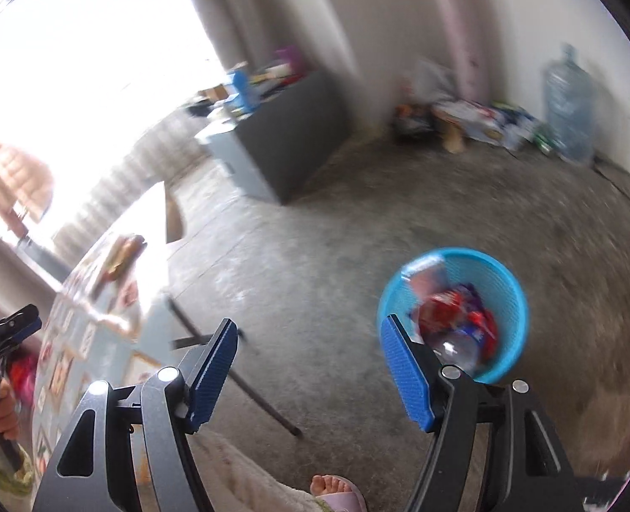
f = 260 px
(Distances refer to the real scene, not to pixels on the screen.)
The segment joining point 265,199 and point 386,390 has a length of 970 millimeters.
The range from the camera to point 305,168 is 1169 millimeters.
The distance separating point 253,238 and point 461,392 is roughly 1086 millimeters.
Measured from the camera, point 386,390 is 547 millimeters away.
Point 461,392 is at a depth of 64 millimeters.
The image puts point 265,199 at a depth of 1204 millimeters.
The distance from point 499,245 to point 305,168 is 883 millimeters.
